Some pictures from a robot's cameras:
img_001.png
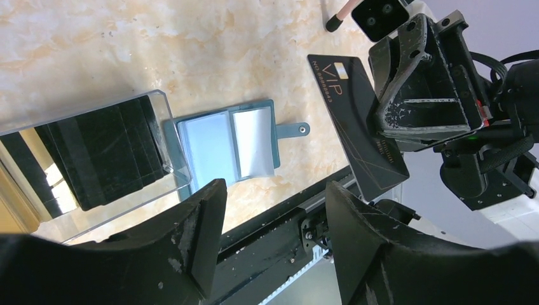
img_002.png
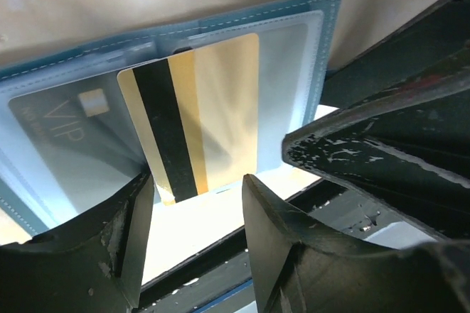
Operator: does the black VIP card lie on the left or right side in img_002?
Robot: left
